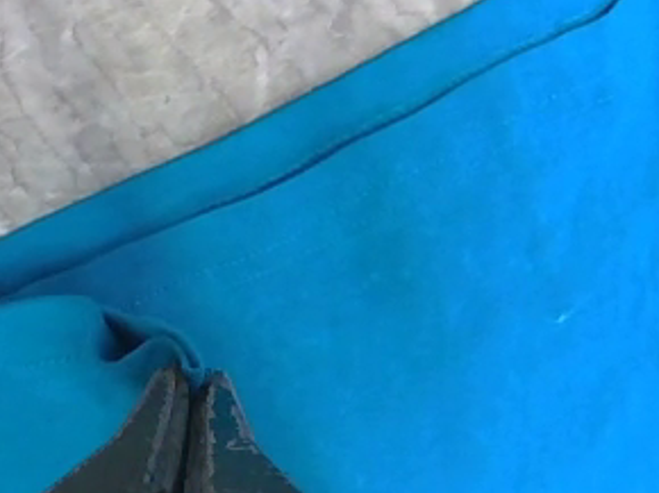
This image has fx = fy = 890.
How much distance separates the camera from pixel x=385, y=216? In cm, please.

21

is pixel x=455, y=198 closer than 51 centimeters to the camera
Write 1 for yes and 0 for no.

1

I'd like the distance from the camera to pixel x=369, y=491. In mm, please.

245

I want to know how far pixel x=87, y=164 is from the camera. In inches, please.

7

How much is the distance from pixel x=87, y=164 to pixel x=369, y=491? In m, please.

0.12

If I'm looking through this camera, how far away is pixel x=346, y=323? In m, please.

0.22

